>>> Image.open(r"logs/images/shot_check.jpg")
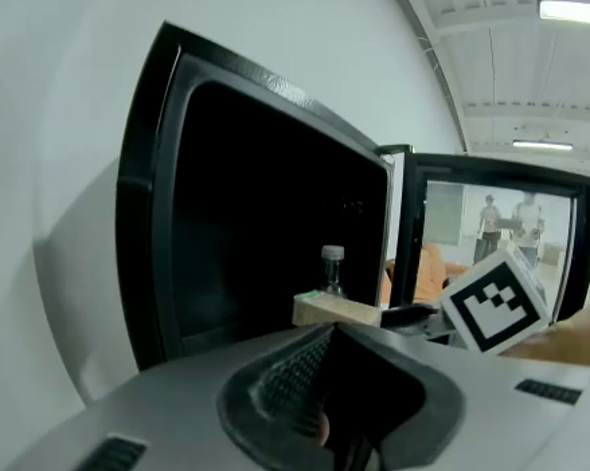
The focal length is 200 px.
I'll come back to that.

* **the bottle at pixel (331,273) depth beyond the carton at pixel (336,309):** 10.0 centimeters
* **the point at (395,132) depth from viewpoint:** 106.4 centimeters
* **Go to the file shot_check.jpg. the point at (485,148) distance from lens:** 284.7 centimeters
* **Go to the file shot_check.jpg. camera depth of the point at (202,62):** 11.3 centimeters
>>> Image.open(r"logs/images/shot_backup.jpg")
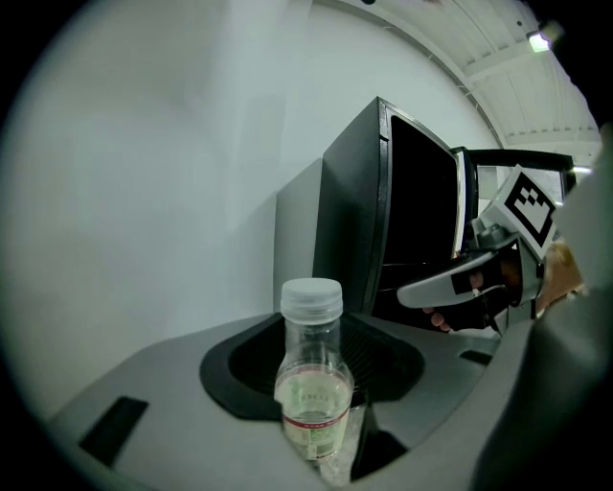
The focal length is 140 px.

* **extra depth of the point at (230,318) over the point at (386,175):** 23.5 centimeters
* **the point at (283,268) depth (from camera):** 58.9 centimeters
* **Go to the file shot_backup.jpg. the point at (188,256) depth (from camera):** 40.6 centimeters
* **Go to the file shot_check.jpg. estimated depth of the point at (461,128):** 246.8 centimeters
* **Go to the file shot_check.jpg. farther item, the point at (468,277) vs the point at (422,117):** The point at (422,117)
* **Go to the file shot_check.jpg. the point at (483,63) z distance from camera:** 123.5 centimeters
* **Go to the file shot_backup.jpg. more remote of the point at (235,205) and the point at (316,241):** The point at (316,241)
